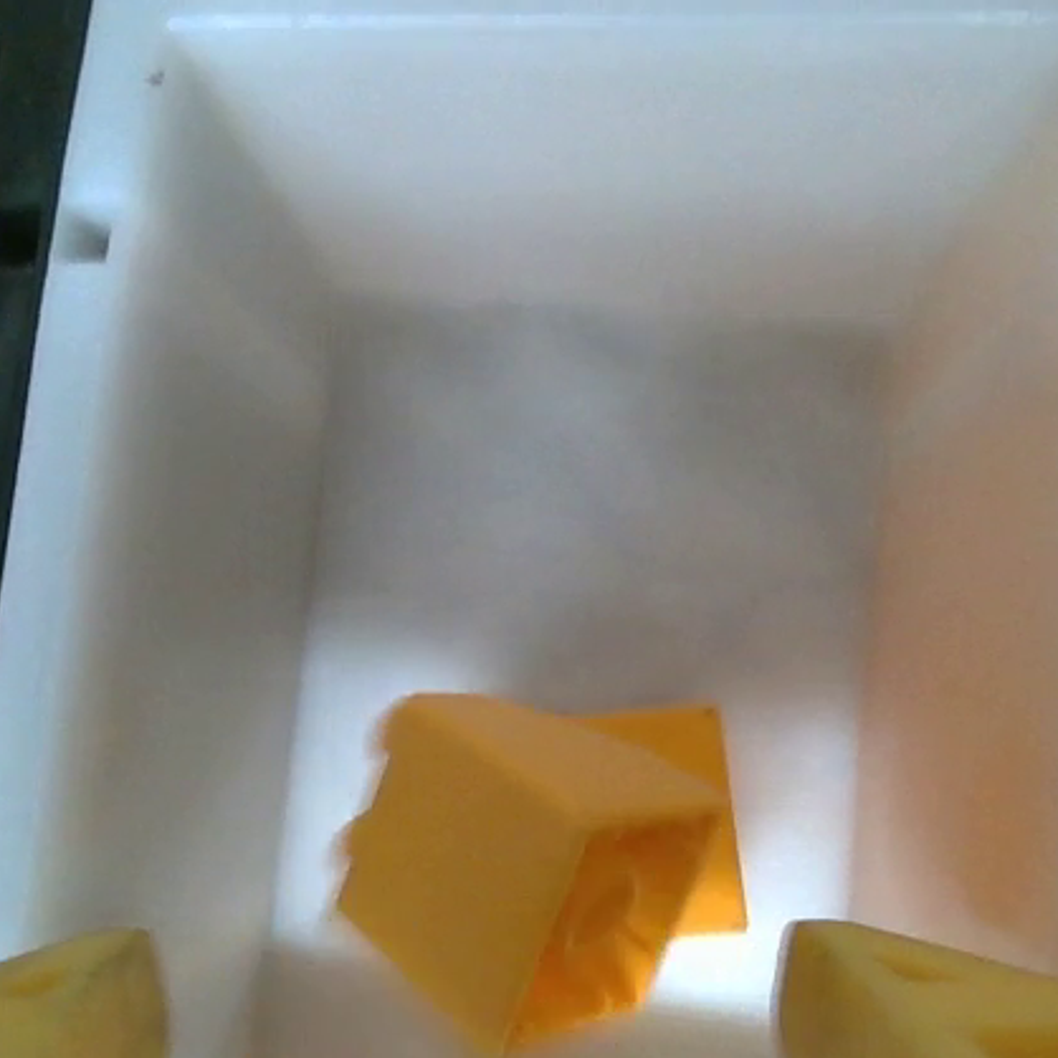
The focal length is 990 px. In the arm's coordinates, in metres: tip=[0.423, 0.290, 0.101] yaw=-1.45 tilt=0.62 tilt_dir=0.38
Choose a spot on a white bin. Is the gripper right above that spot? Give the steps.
White bin: at (606, 218)
Where the gripper would land: (548, 873)
Gap right in the picture ≈ 0.015 m
Gap up in the picture ≈ 0.096 m
Picture right, in the arm's axes = (cos(yaw), sin(yaw)) = (cos(-1.45), sin(-1.45)) = (0.121, -0.993)
Picture up, in the arm's axes = (-sin(yaw), cos(yaw)) = (0.993, 0.121)
Move = gap right · picture right + gap up · picture up = 0.015 · (0.121, -0.993) + 0.096 · (0.993, 0.121) = (0.097, -0.003) m
Goal = tip + move = (0.423, 0.290) + (0.097, -0.003) = (0.520, 0.287) m
Distance to move = √(0.097² + (-0.003)²) = 0.097 m
Lined up (within 0.02 m)? 0.097 ≥ 0.02, so no
